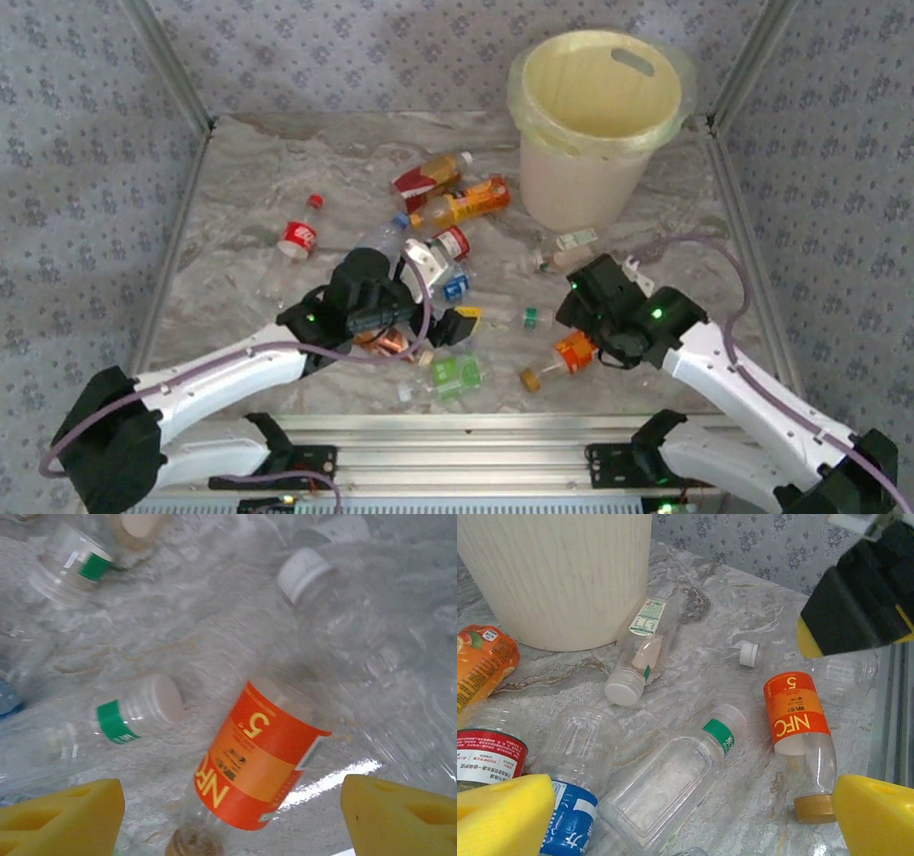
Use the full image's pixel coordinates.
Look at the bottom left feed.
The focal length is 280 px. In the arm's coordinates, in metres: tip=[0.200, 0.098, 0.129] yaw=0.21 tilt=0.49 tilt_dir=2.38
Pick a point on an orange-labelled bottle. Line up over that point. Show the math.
Orange-labelled bottle: at (257, 756)
Spot straight below the gripper: (262, 747)
Gap right in the image ≈ -0.003 m
Gap up in the image ≈ -0.004 m
Image right, in the arm's axes = (cos(yaw), sin(yaw)) = (cos(0.21), sin(0.21)) = (0.978, 0.208)
Image up, in the arm's axes = (-sin(yaw), cos(yaw)) = (-0.208, 0.978)
Move = gap right × image right + gap up × image up = -0.003 × (0.978, 0.208) + (-0.004) × (-0.208, 0.978) = (-0.002, -0.005) m
Goal = tip + move = (0.200, 0.098) + (-0.002, -0.005) = (0.198, 0.093) m
Length of the move = √((-0.002)² + (-0.005)²) = 0.005 m
Lined up already (within 0.02 m)? 0.005 < 0.02, so yes
